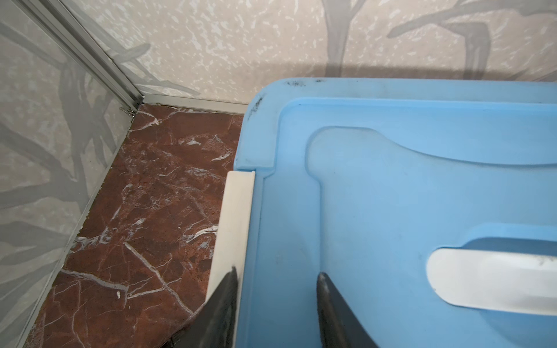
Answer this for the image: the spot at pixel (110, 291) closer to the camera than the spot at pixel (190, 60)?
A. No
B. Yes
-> B. Yes
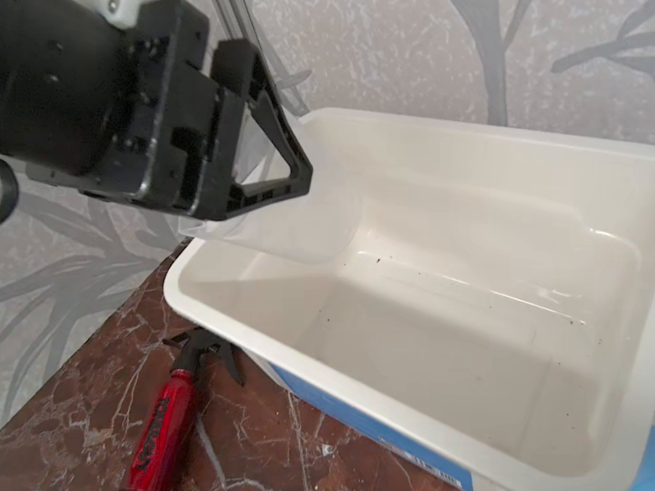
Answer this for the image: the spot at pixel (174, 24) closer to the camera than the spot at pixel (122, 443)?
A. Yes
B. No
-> A. Yes
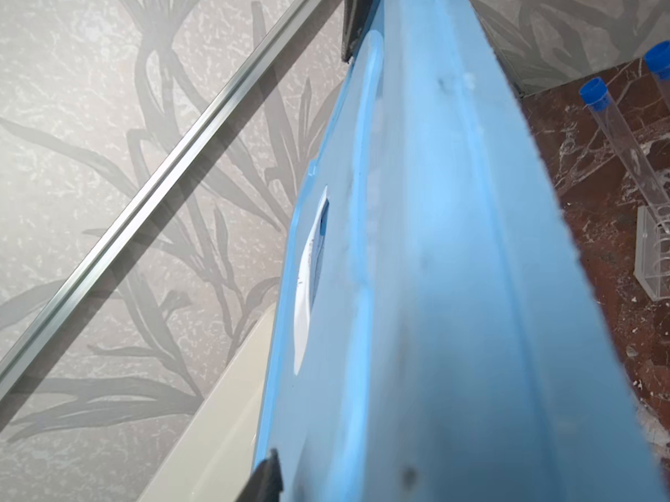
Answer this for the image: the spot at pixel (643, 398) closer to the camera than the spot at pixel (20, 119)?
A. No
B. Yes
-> B. Yes
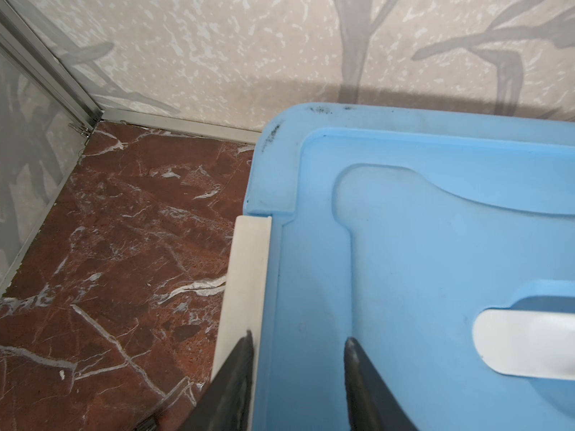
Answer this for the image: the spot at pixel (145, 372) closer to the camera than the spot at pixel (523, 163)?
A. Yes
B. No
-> B. No
